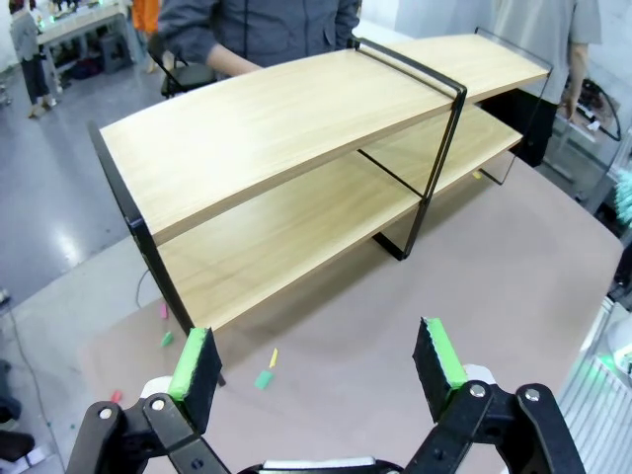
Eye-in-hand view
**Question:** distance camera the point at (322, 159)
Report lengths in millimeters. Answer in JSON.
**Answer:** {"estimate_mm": 328}

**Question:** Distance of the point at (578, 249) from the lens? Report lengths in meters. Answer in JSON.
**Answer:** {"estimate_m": 0.727}

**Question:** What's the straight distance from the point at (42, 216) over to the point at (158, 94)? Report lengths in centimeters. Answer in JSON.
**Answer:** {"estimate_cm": 149.7}

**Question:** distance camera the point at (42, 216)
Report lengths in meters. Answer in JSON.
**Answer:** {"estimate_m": 1.763}

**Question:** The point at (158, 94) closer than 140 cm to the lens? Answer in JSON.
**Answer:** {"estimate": false}

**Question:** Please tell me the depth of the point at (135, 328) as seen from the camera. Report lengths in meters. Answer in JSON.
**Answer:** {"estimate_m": 0.551}

